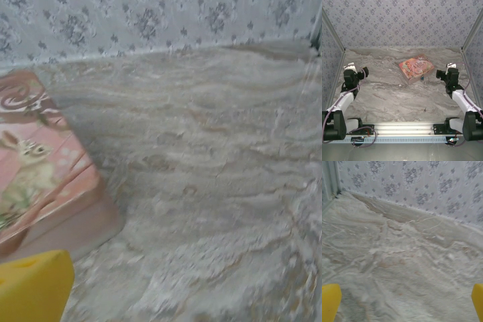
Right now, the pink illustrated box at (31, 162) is 17 centimetres from the gripper tips.
